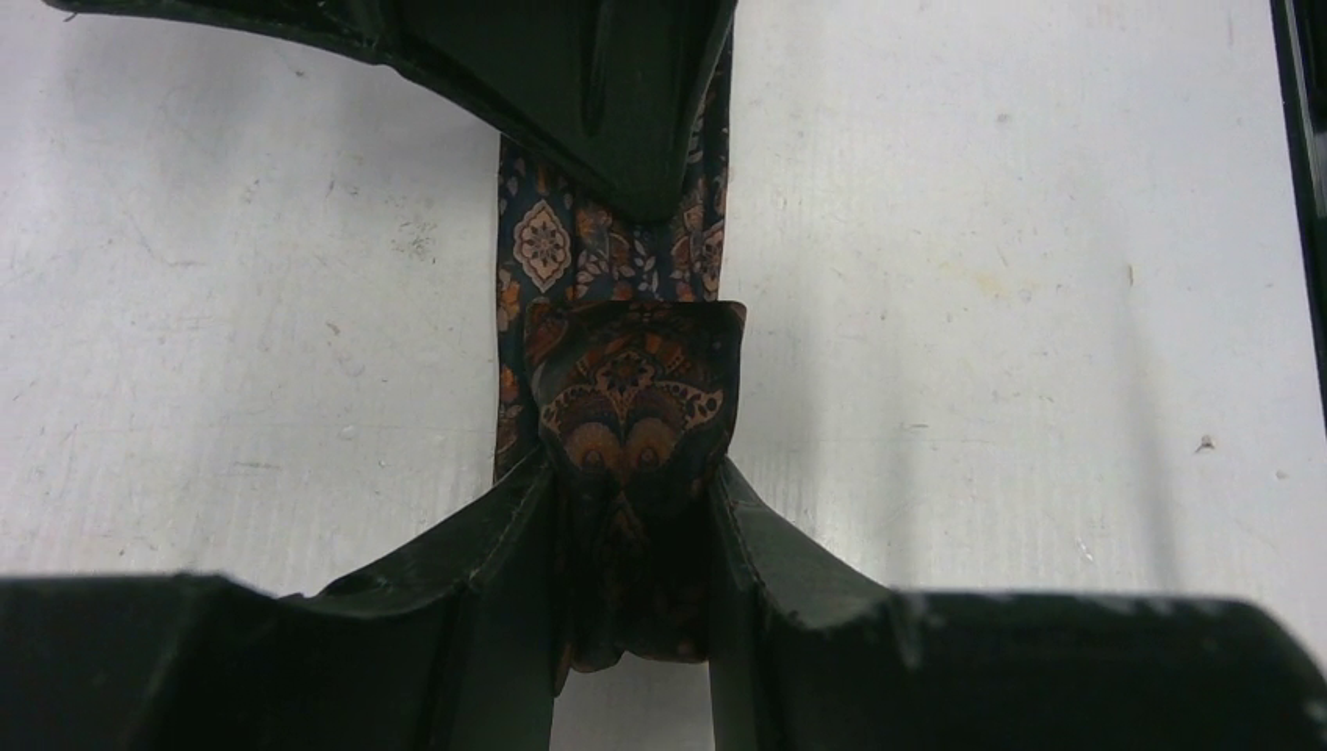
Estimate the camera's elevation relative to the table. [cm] 16.4 centimeters.
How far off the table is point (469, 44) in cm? 6.1 centimeters.
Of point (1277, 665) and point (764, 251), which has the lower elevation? Point (764, 251).
